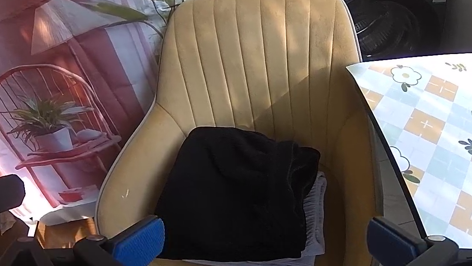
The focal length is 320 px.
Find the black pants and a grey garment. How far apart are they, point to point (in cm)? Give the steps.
Black pants: pixel (238, 194), depth ≈ 60.5 cm
Grey garment: pixel (316, 222), depth ≈ 58.0 cm
Offset across the image ≈ 15.5 cm
Depth offset = 60.5 - 58.0 = 2.5 cm
Distance = √(offset across the image² + depth offset²) = √(15.5² + 2.5²) = 15.7 cm
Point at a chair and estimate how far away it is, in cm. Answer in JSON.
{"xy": [262, 50], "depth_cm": 65.6}
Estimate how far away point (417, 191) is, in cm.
33.9
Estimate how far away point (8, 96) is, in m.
0.691
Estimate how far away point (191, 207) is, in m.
0.590
